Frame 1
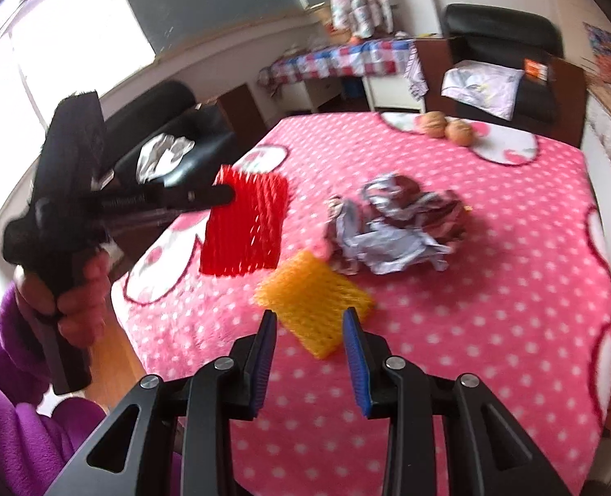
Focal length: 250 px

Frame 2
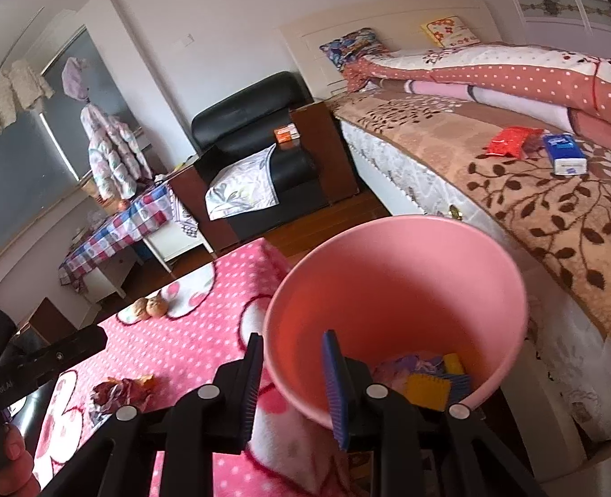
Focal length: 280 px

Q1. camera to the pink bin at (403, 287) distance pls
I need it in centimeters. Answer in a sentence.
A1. I'd say 31.9 centimetres.

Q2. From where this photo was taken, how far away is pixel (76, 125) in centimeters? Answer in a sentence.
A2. I'd estimate 164.7 centimetres.

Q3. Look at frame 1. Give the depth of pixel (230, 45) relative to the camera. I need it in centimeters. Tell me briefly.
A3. Roughly 138.8 centimetres.

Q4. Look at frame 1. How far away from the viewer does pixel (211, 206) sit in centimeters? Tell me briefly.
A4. Estimated at 17.0 centimetres.

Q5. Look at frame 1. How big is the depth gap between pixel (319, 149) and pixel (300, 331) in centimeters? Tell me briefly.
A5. 18.3 centimetres more distance.

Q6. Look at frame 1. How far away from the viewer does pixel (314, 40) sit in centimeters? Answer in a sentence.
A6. I'd estimate 155.7 centimetres.

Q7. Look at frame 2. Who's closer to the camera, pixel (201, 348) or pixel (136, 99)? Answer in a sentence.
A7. Pixel (201, 348) is nearer the lens.

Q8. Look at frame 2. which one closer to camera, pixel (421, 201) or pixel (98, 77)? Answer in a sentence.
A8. The nearer one is pixel (421, 201).

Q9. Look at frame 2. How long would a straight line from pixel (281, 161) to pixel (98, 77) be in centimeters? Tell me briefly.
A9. About 174.5 centimetres.

